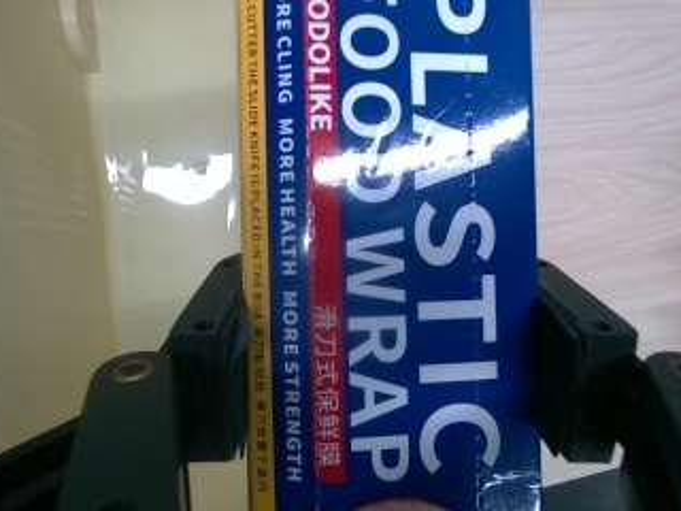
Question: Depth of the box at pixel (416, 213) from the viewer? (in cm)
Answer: 8.3 cm

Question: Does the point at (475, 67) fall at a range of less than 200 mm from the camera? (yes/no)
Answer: Yes

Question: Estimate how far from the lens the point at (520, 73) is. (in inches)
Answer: 3.4 in

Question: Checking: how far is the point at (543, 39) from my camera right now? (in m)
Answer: 0.385 m

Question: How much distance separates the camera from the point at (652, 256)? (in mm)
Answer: 417 mm

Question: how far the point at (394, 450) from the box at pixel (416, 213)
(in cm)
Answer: 4.2 cm

